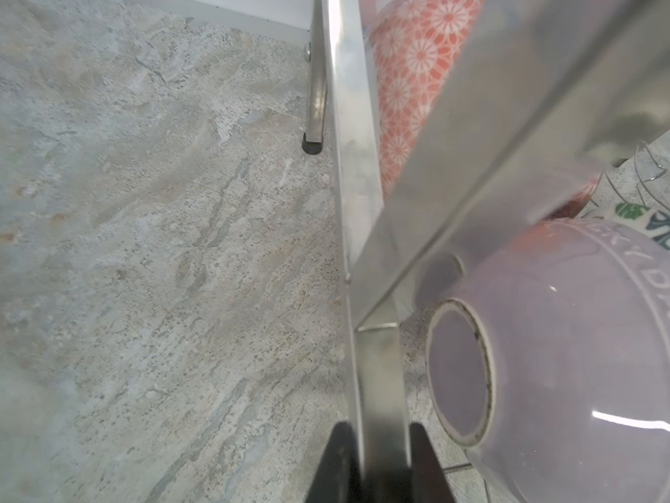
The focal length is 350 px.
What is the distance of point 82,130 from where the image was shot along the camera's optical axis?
0.261 metres

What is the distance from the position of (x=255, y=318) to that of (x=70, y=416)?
0.097 m

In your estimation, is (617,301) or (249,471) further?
(249,471)

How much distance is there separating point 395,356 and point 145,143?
249 mm

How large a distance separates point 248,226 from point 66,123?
13.6cm

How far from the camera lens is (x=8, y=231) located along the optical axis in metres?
0.233

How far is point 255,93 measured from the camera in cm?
29.3

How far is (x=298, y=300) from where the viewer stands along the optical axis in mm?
239

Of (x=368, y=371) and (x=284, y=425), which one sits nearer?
(x=368, y=371)

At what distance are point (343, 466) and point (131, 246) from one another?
21.1cm

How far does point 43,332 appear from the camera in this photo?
0.217 metres

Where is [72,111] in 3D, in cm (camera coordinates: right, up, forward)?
(-17.4, 8.9, 26.5)

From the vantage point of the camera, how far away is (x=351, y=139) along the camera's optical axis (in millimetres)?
103

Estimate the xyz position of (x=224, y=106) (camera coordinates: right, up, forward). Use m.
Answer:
(-0.082, 0.105, 0.284)

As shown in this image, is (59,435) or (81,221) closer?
(59,435)

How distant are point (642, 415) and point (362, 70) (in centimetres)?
12.8

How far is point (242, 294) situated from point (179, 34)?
0.695ft

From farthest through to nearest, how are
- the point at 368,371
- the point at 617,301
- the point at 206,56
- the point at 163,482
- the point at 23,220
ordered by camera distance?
the point at 206,56 > the point at 23,220 > the point at 163,482 > the point at 617,301 > the point at 368,371

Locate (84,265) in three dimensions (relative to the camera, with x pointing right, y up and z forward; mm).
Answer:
(-144, -7, 231)

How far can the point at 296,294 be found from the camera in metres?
0.240

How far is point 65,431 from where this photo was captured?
20.2cm

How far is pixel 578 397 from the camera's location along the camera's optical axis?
0.098m

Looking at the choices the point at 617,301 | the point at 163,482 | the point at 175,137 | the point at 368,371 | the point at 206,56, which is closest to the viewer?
the point at 368,371
